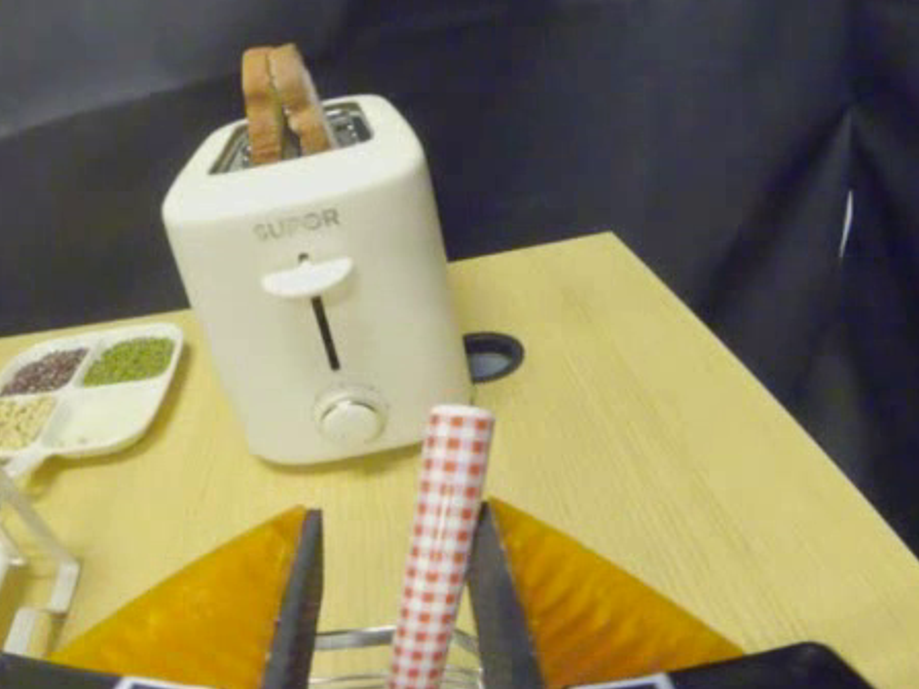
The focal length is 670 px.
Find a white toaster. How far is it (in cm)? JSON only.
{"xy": [303, 233], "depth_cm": 24.8}
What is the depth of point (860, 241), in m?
0.623
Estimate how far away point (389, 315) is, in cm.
26.5
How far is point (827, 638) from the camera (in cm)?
15.0
